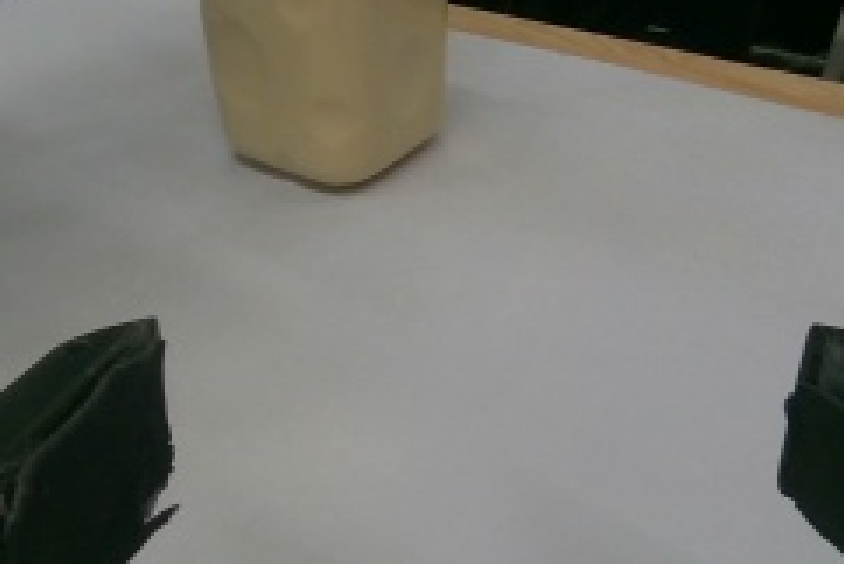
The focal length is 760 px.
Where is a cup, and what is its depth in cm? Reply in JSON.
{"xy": [334, 22], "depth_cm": 27.4}
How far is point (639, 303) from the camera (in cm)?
26.2
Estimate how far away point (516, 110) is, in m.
0.39
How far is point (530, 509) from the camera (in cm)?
19.8
